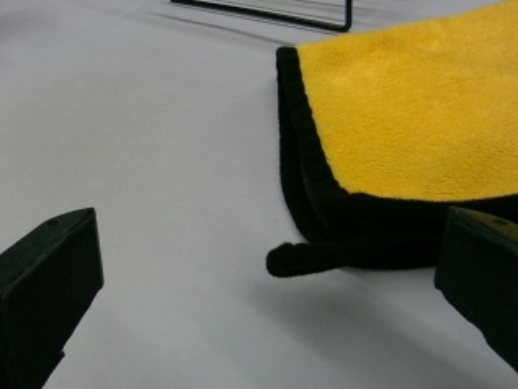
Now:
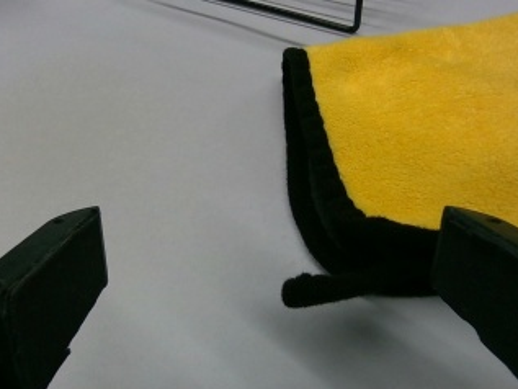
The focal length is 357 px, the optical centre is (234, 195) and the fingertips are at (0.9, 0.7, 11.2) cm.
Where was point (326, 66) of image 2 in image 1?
[316, 61]
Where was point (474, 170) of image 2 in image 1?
[454, 148]
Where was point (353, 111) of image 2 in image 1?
[341, 101]
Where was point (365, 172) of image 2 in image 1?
[350, 155]
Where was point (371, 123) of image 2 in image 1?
[358, 111]
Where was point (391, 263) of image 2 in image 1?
[374, 238]
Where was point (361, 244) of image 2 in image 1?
[346, 221]
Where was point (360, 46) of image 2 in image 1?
[348, 42]
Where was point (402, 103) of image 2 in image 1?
[388, 92]
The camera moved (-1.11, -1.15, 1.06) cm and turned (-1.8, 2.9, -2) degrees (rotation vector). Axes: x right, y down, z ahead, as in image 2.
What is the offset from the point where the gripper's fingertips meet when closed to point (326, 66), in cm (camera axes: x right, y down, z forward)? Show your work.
Match in image 1: (316, 61)
Lens distortion: small
Without the rotation = (316, 61) rotated by (1.8, -2.9, 2) degrees = (303, 52)
Shift in x = 303 - 326 = -23 px
Pixels from centre = 303 - 234 = 69 px
Depth = (focal length * move right - pixels from centre * move ahead) / shift = (357 * (-1.11) - 69 * 1.06) / (-23) = (-396.27 - 73.14) / (-23) = -469.41 / (-23) = 20.4 cm
Right of the camera = (x - centre x) * depth / focal length = (326 - 234) * 20.4 / 357 = 5.3 cm
Down from the camera = (y - centre y) * depth / focal length = (66 - 195) * 20.4 / 357 = -7.4 cm
Offset = (right, down, depth) - fingertips = (5.3, -7.4, 20.4) - (0.9, 0.7, 11.2) = (4.4, -8.1, 9.2) cm
Between the fingers? no
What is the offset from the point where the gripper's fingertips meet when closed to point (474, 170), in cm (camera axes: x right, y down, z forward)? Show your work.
Match in image 1: (454, 148)
Lens distortion: small
Without the rotation = (454, 148) rotated by (1.8, -2.9, 2) degrees = (432, 145)
Shift in x = 432 - 474 = -42 px
Pixels from centre = 432 - 234 = 198 px
Depth = (focal length * move right - pixels from centre * move ahead) / shift = (357 * (-1.11) - 198 * 1.06) / (-42) = (-396.27 - 209.88) / (-42) = -606.15 / (-42) = 14.4 cm
Right of the camera = (x - centre x) * depth / focal length = (474 - 234) * 14.4 / 357 = 9.7 cm
Down from the camera = (y - centre y) * depth / focal length = (170 - 195) * 14.4 / 357 = -1.0 cm
Offset = (right, down, depth) - fingertips = (9.7, -1.0, 14.4) - (0.9, 0.7, 11.2) = (8.8, -1.7, 3.2) cm
Between the fingers? no
